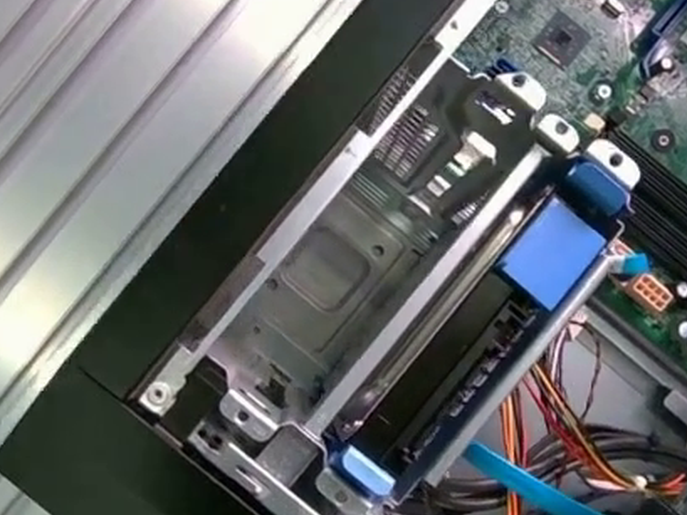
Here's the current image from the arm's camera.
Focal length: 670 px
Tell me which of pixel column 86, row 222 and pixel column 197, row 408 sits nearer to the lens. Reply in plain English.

From the camera's viewpoint, the closer of pixel column 86, row 222 and pixel column 197, row 408 is pixel column 197, row 408.

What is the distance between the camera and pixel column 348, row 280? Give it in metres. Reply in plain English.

From the lens, pixel column 348, row 280 is about 0.346 m away.

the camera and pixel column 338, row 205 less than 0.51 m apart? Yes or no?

Yes

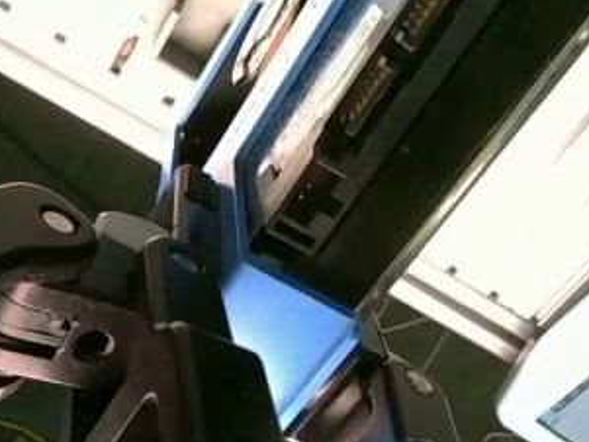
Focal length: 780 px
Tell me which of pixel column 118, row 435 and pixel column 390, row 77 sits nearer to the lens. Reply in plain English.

From the camera's viewpoint, the closer of pixel column 118, row 435 and pixel column 390, row 77 is pixel column 118, row 435.

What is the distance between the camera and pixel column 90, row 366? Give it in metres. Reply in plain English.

From the lens, pixel column 90, row 366 is about 0.108 m away.

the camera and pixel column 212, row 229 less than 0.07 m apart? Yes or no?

No

